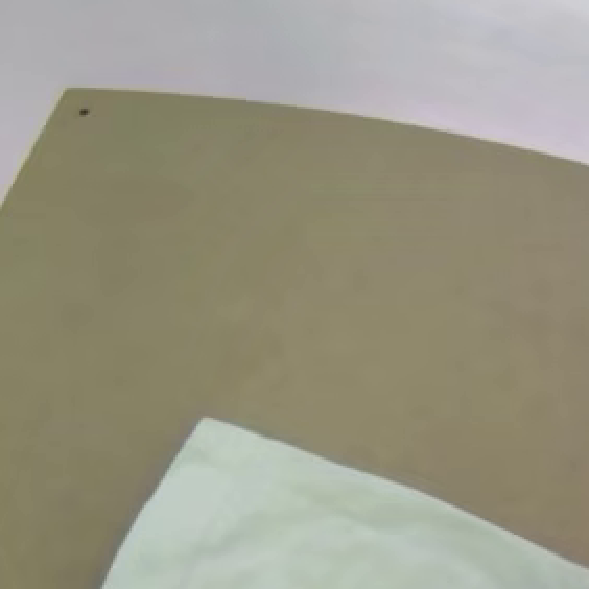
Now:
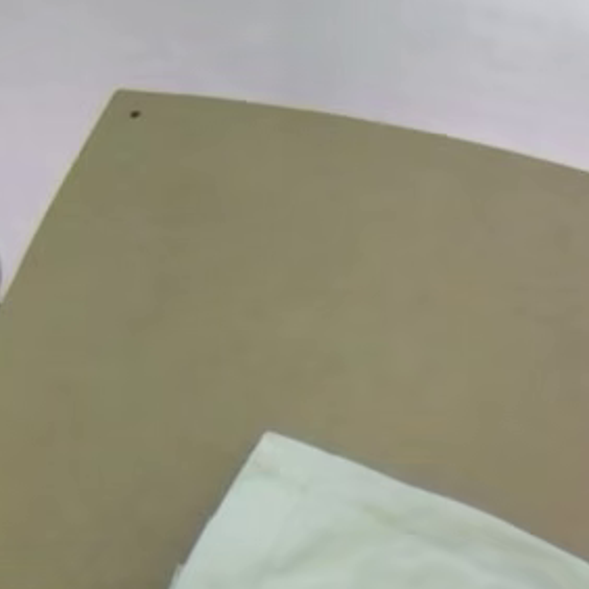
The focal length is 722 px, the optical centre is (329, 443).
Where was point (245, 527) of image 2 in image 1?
[180, 510]
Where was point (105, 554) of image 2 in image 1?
[53, 542]
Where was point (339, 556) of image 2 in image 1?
[272, 536]
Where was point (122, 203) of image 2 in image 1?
[70, 200]
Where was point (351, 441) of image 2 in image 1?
[289, 424]
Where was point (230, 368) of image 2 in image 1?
[172, 357]
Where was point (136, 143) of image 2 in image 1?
[85, 139]
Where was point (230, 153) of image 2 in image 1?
[175, 147]
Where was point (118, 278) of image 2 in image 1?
[65, 274]
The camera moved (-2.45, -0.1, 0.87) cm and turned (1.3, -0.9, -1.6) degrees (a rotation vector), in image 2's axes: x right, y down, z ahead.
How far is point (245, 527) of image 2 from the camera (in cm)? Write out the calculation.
Same point in image 1: (180, 510)
Lens distortion: small
Without the rotation = (180, 510) rotated by (-1.3, 0.9, 1.6) degrees = (189, 522)
Shift in x = 189 - 245 = -56 px
Pixels from centre = 189 - 329 = -140 px
Depth = (focal length × move right - pixels from centre × move ahead) / shift = (722 × (-2.45) - (-140) × 0.87) / (-56) = (-1768.9 - (-121.8)) / (-56) = -1647.1 / (-56) = 29.4 cm
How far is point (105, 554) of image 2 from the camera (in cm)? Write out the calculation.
Same point in image 1: (53, 542)
Lens distortion: too large to triangulate
Depth ≈ 31.1 cm
